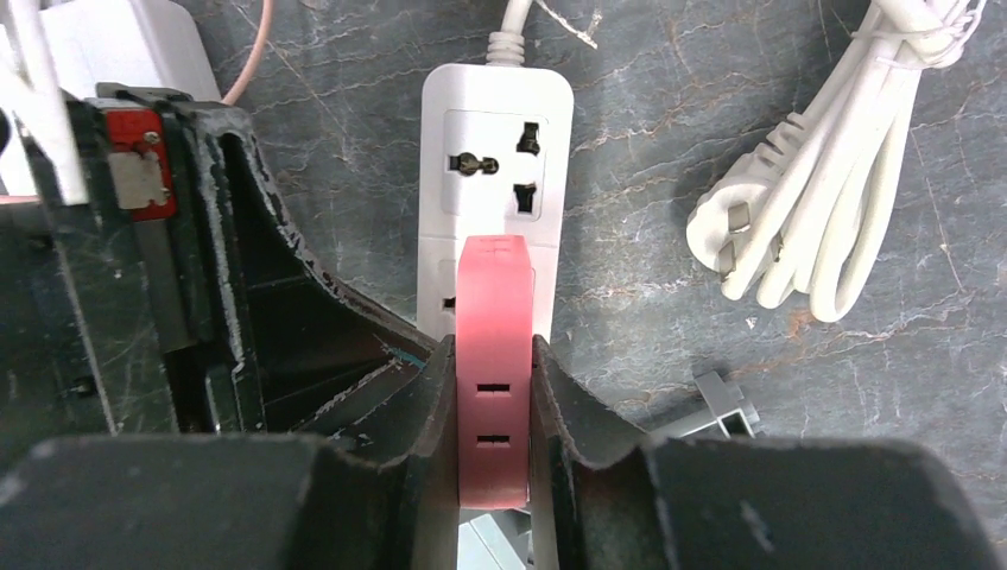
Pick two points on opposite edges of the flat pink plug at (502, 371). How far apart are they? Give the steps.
Real span ≈ 1.7 cm
Endpoints: (455, 371), (530, 372)
Span in the image = √((530 - 455)² + (372 - 371)²) = 75 px
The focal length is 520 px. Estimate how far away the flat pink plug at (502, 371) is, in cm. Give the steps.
Distance from the camera = focal length × real span / span in the image = 520 × 1.7 / 75 = 11.8 cm
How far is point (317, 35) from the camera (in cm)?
19.0
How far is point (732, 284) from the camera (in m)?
0.17
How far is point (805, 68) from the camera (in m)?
0.18
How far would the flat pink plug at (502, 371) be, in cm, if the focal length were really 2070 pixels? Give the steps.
Distance from the camera = focal length × real span / span in the image = 2070 × 1.7 / 75 = 46.9 cm
